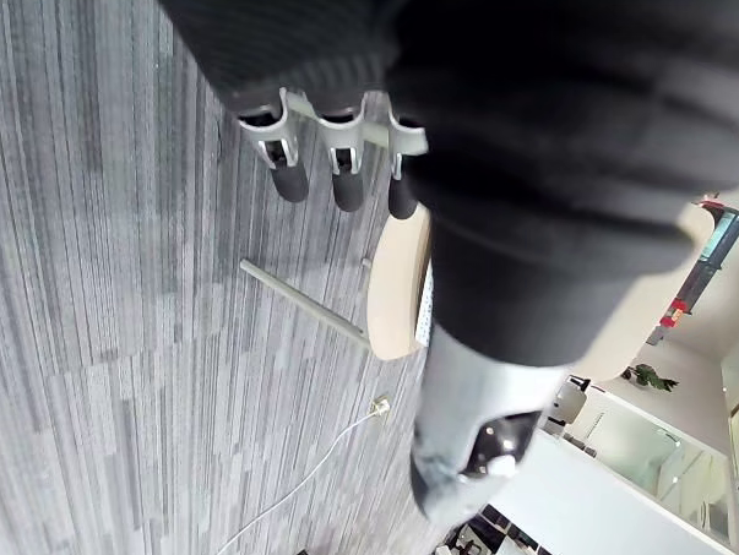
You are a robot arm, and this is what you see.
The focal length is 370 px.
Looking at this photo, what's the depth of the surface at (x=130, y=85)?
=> 56.0 cm.
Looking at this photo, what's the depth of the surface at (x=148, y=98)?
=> 58.3 cm.
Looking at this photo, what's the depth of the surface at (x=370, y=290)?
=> 50.9 cm.
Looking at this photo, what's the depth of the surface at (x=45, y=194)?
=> 54.6 cm.
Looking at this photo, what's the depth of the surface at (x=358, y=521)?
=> 206.8 cm.
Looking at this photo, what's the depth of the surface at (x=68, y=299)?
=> 62.0 cm.
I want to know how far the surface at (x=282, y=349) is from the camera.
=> 102.0 cm.
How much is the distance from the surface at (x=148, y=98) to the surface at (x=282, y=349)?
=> 64.8 cm.
